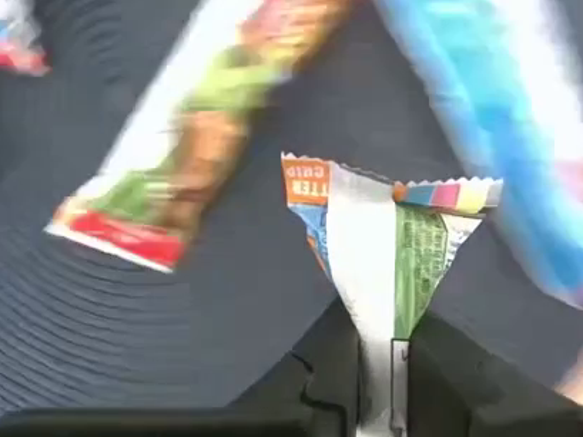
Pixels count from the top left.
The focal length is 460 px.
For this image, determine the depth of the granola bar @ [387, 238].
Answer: around 88 millimeters
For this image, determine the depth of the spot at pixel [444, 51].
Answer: around 126 millimeters
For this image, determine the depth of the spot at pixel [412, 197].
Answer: around 88 millimeters
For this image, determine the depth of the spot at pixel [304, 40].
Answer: around 142 millimeters
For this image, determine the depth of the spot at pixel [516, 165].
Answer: around 127 millimeters
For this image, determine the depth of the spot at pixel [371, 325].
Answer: around 86 millimeters
